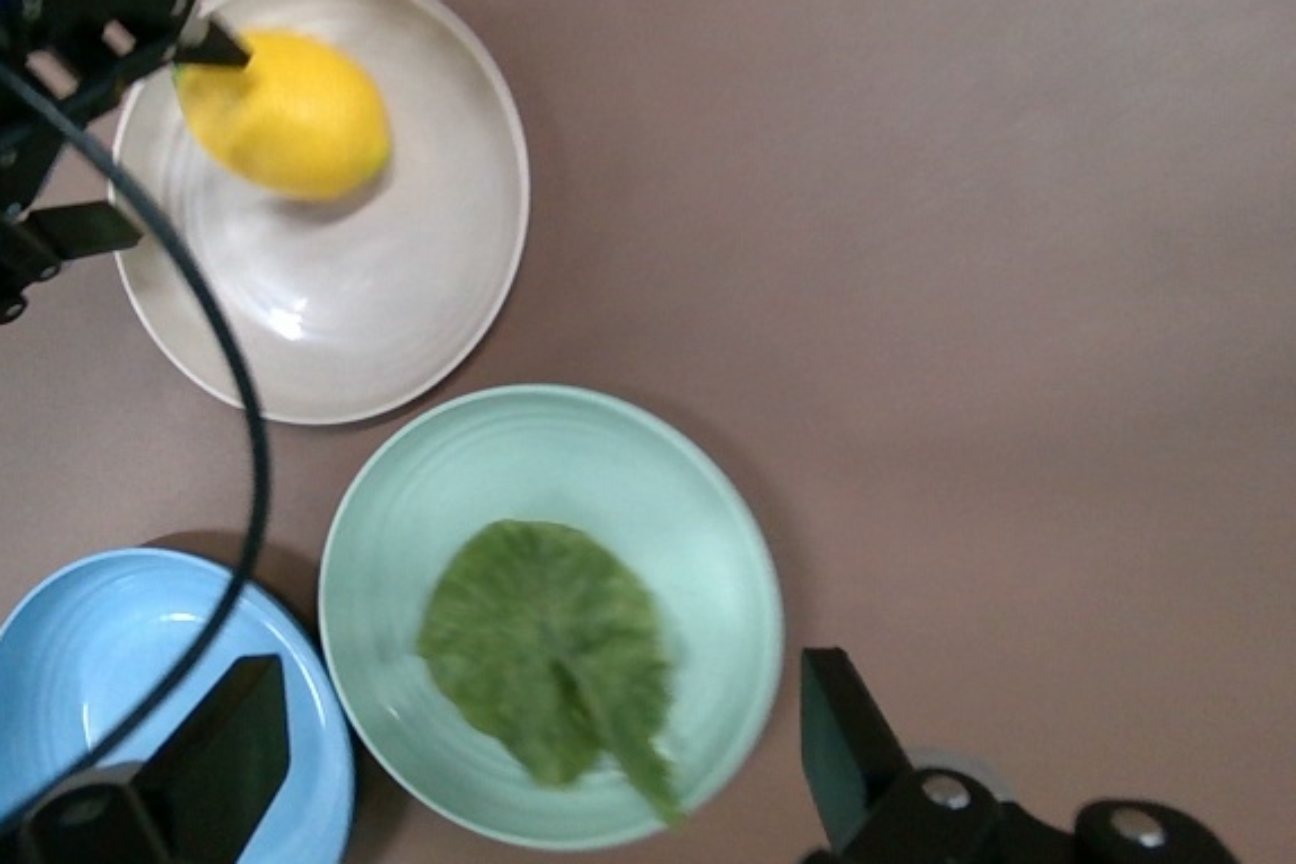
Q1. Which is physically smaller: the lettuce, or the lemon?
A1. the lemon

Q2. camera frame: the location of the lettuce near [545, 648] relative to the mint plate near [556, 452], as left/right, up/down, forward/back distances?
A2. left 0.005 m / down 0.083 m / back 0.003 m

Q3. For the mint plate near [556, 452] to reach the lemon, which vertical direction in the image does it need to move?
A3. up

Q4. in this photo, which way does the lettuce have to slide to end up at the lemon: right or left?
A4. left

